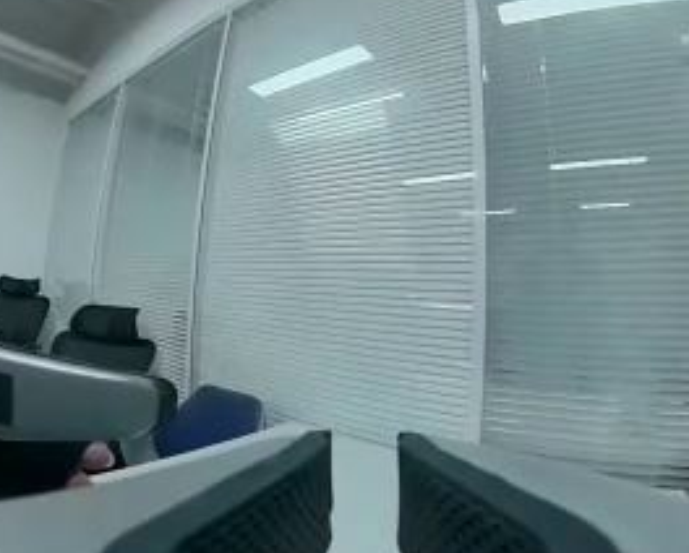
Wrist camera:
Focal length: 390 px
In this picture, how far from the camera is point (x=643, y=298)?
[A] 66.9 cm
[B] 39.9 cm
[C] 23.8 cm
[A] 66.9 cm

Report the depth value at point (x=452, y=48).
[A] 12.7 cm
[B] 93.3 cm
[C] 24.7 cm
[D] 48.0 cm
[B] 93.3 cm

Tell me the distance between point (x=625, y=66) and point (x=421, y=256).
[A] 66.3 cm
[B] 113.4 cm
[A] 66.3 cm

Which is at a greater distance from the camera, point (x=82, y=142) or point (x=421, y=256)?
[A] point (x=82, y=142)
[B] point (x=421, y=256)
[A] point (x=82, y=142)

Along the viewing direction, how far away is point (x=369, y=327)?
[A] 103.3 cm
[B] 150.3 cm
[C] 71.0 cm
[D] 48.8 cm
[A] 103.3 cm

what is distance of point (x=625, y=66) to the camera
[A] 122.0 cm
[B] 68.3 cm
[B] 68.3 cm

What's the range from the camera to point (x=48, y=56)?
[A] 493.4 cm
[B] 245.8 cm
[B] 245.8 cm

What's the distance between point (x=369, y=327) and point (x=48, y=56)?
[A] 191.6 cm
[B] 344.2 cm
[B] 344.2 cm

